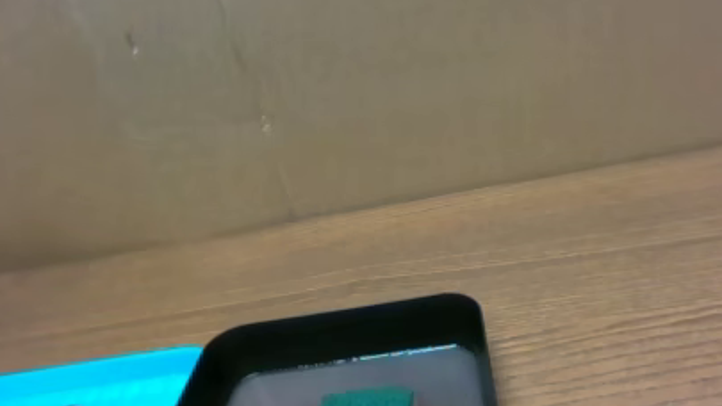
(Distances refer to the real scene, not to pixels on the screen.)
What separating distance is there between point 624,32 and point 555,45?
0.06 metres

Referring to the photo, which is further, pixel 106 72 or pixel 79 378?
pixel 106 72

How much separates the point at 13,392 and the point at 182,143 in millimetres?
288

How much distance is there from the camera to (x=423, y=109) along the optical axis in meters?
0.59

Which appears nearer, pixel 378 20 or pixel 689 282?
pixel 689 282

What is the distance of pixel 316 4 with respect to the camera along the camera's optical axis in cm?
55.1

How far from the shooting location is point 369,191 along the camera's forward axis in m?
0.64

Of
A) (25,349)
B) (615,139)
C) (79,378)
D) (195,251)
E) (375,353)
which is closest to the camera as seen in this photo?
(375,353)

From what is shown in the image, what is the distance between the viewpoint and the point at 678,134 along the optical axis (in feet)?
1.91

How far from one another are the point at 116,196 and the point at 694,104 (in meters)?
0.62

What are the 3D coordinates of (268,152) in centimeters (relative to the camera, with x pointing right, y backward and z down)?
(-9.9, -62.5, -5.4)

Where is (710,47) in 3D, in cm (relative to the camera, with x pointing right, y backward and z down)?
(32.9, -54.2, -14.7)

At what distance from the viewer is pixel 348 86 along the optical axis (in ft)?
1.92

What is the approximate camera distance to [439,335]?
1.270 ft

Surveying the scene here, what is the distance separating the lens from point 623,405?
0.31 meters

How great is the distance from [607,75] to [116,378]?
1.689 ft

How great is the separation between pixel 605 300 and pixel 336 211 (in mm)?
327

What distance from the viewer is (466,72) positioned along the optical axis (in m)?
0.57

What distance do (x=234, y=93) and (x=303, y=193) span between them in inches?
5.11

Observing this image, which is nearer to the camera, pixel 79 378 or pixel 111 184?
pixel 79 378

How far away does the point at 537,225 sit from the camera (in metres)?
0.52

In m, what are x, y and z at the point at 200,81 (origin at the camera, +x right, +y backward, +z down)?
(-0.162, -0.594, -0.123)

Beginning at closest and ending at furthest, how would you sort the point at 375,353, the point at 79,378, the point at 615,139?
the point at 375,353, the point at 79,378, the point at 615,139
